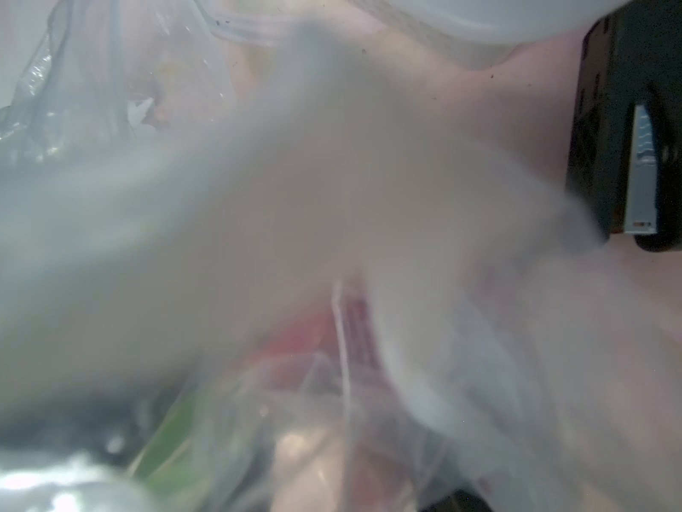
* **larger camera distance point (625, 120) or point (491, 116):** Point (491, 116)
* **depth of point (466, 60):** 0.171 meters
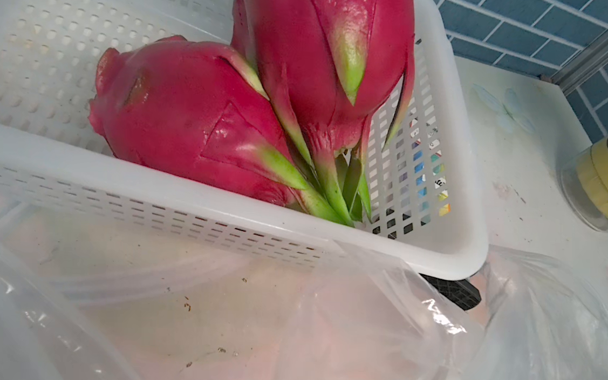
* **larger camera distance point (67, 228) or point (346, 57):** Point (67, 228)
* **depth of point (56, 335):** 0.187 meters
